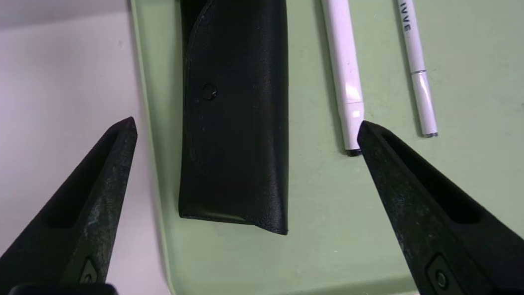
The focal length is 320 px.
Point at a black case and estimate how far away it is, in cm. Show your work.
Pixel: (235, 161)
Edge pixels: (184, 96), (287, 96)
Span in pixels = 287 - 184 = 103 px
Actual span: about 6.3 cm
Depth = focal length * actual span / span in pixels = 320 * 6.3 / 103 = 19.6 cm
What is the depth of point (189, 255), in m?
0.22
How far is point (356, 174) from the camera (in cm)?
22.8
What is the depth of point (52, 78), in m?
0.23
